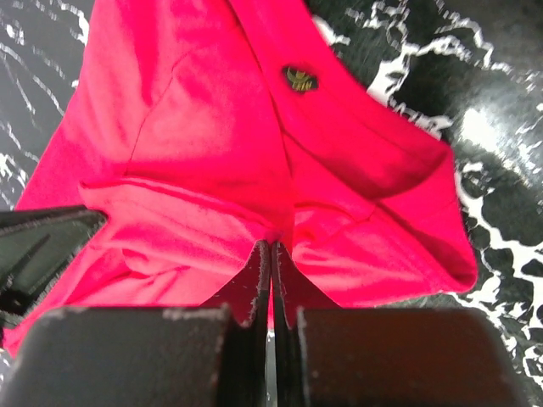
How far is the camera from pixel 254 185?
19.5 cm

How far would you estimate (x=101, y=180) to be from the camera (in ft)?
0.823

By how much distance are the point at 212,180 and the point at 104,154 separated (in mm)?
86

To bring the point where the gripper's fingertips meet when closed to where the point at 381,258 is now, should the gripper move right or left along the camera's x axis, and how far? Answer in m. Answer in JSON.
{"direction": "right", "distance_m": 0.060}

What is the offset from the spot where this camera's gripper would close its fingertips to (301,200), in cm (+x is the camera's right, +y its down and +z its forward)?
(1.7, -2.3, 4.2)

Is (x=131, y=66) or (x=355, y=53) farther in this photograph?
(x=131, y=66)

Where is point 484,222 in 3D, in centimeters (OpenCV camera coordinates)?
(10.4, 0.8, 16.3)

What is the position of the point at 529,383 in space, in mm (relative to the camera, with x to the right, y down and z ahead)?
(144, 100, 186)

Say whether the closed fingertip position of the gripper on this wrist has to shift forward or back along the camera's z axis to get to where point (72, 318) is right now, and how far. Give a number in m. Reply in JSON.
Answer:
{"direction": "back", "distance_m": 0.115}

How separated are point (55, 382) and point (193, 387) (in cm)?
1.3

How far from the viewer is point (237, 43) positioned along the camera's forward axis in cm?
17.0

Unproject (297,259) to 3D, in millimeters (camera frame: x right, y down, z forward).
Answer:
(14, 32, 207)

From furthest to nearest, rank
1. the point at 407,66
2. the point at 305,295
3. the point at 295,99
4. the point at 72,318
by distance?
the point at 295,99 > the point at 407,66 > the point at 305,295 > the point at 72,318

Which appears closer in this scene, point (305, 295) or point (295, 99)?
point (305, 295)

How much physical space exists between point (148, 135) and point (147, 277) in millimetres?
131

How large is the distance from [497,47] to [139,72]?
0.179 metres

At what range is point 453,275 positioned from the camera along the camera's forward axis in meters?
0.169

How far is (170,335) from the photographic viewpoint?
33 millimetres

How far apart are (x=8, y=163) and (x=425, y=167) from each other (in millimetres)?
373

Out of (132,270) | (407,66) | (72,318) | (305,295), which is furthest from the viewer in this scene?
(132,270)

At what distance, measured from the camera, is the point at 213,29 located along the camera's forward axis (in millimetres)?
167

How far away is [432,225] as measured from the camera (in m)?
0.162

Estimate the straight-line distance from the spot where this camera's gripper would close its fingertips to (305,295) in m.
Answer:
0.062

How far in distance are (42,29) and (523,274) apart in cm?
34.1

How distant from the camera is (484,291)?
17.6 cm

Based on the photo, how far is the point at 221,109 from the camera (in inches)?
7.33

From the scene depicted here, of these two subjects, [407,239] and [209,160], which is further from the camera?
[209,160]
